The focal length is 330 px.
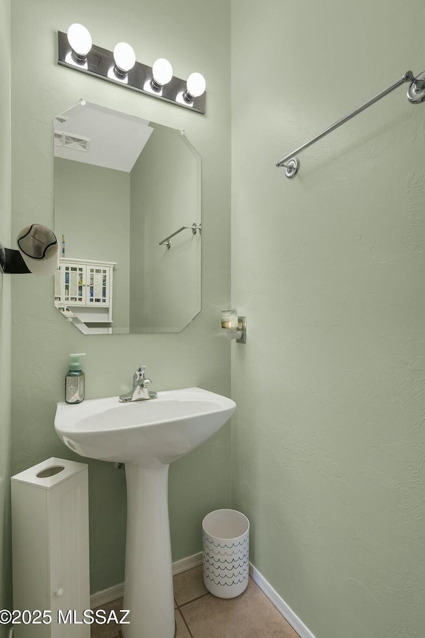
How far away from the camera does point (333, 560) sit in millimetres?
1014

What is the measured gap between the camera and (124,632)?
115 cm

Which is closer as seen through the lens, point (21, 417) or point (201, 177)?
point (21, 417)

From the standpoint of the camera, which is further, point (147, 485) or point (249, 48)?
point (249, 48)

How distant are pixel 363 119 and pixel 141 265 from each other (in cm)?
92

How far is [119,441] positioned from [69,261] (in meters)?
0.71

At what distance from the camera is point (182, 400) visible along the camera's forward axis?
51.3 inches

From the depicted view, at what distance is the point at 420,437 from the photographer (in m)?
0.78

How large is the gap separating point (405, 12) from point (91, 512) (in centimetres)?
184

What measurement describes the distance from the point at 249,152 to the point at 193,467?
4.76 ft

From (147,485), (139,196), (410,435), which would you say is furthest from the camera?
(139,196)

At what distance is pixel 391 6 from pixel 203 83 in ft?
2.71

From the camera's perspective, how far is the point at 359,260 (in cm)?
93

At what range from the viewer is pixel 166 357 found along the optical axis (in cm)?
143

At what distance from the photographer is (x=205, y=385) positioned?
1529mm

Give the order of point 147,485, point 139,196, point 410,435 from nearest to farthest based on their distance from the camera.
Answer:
point 410,435 < point 147,485 < point 139,196

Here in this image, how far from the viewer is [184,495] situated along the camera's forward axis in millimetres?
1476

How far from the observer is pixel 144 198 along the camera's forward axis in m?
1.40

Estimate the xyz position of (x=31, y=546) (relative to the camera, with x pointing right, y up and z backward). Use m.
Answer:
(-0.52, -0.66, -0.94)

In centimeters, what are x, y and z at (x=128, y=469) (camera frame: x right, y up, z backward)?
(-30, -53, -115)

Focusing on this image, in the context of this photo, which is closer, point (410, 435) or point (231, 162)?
point (410, 435)

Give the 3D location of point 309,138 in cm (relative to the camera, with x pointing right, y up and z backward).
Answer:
(33, 62, -112)

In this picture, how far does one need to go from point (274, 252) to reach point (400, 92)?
61 centimetres
